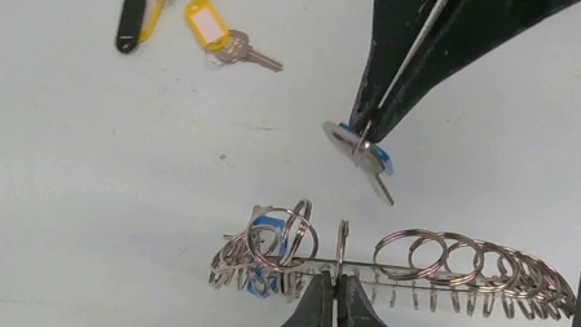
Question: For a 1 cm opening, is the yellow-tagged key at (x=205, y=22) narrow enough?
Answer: no

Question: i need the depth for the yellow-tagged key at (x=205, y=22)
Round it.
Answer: approximately 37 cm

